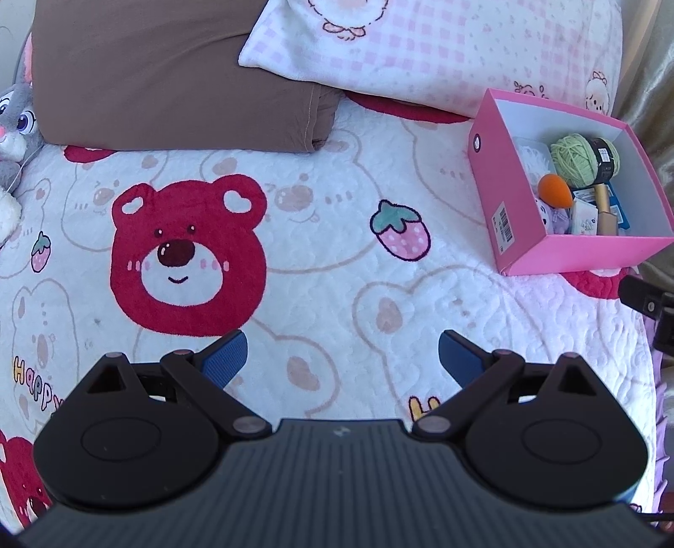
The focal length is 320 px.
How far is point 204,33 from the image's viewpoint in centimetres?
31.3

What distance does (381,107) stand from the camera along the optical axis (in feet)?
1.39

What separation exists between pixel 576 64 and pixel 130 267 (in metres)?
0.74

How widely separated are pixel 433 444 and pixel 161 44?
1.656ft

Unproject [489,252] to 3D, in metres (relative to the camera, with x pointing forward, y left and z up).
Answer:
(0.344, -0.178, 0.009)

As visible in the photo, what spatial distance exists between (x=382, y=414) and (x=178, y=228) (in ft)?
1.05

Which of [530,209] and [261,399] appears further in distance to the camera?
[261,399]

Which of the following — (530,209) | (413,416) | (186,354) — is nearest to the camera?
(186,354)

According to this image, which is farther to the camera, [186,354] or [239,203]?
[239,203]

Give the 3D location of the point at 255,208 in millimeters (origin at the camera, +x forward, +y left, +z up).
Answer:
(373, 104, 62)

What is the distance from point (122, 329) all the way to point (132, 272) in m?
0.07

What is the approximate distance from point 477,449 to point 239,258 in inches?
13.06

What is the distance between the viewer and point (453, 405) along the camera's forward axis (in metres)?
0.07

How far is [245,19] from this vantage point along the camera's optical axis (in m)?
0.31

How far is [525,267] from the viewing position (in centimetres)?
30.5

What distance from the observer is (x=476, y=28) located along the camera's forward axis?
320mm

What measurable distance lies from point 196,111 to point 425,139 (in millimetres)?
319

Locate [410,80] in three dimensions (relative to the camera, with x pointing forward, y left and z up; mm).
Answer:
(357, -92, 234)

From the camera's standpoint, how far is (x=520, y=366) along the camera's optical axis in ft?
0.25

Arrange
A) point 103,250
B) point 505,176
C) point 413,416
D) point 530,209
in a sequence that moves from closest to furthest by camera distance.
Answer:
point 530,209 < point 413,416 < point 505,176 < point 103,250

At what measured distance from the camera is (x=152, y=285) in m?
0.33

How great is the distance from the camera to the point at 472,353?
0.343 ft

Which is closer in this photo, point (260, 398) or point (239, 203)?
point (260, 398)
